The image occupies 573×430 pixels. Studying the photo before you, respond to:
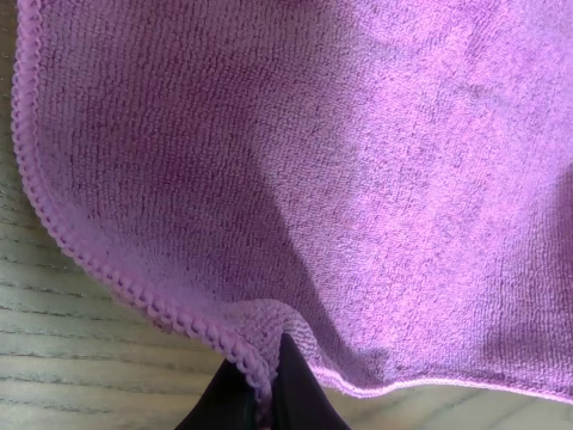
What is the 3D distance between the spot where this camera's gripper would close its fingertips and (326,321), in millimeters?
78

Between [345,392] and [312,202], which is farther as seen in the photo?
[345,392]

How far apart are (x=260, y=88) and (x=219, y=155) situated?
0.027 metres

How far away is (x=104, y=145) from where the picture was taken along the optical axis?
4.41 inches

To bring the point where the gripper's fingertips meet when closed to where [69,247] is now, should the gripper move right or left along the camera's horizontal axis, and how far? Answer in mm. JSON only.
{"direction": "left", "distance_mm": 53}

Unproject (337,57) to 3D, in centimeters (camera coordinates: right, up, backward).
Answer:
(1.8, 5.7, -14.1)

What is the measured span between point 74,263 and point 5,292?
0.76 inches

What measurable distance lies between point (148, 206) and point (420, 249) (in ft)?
0.431

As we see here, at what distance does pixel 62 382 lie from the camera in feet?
0.392

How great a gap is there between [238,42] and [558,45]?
180mm

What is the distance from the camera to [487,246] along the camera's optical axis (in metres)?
0.221

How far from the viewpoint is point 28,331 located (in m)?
0.110

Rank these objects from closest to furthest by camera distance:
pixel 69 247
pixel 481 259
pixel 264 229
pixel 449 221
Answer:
pixel 69 247 → pixel 264 229 → pixel 449 221 → pixel 481 259

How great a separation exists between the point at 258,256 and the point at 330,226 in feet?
0.105

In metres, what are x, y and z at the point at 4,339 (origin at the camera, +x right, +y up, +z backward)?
(-0.082, -0.036, -0.107)

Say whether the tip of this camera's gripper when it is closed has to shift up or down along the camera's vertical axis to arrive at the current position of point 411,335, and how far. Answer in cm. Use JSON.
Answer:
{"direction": "down", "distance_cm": 2.8}

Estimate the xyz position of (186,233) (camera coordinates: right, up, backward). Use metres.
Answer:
(-0.034, -0.006, -0.131)

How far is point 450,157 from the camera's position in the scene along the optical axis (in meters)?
0.187

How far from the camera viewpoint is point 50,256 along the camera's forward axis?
10.7 centimetres

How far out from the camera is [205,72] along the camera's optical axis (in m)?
0.121

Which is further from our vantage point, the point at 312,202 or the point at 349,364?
the point at 349,364

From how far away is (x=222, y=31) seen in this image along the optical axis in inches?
4.70

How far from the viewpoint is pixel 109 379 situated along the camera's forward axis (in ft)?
0.417

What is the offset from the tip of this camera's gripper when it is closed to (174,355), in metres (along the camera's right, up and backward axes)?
(-0.034, -0.017, -0.043)

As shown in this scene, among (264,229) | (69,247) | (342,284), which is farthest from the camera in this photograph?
(342,284)

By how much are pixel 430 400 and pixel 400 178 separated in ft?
0.501

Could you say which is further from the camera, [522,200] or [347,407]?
[522,200]
